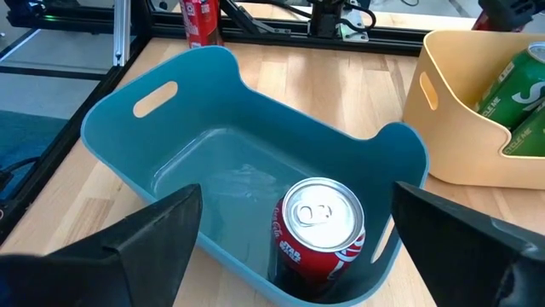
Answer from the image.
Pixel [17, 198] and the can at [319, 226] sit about 0.34 metres from each other.
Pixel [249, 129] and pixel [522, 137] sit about 0.34 metres from each other.
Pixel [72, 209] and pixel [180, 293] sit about 0.17 metres from each other.
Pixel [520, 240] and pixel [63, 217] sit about 0.38 metres from each other.
